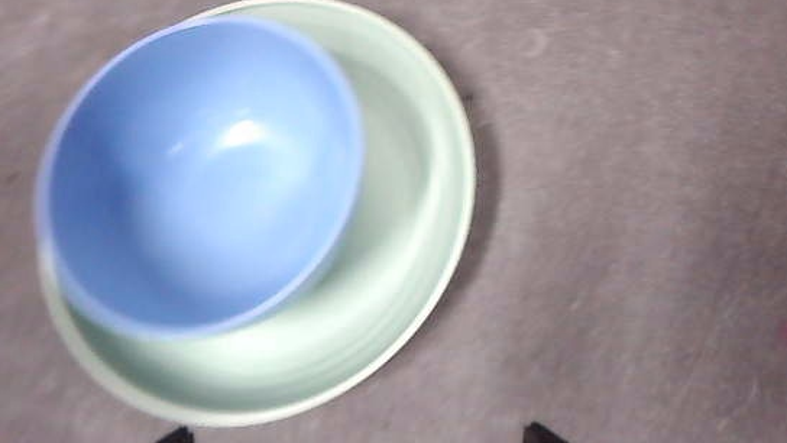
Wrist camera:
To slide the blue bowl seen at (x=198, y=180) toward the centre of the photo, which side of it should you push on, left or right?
Left.
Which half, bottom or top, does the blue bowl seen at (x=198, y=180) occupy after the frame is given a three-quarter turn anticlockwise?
Top.
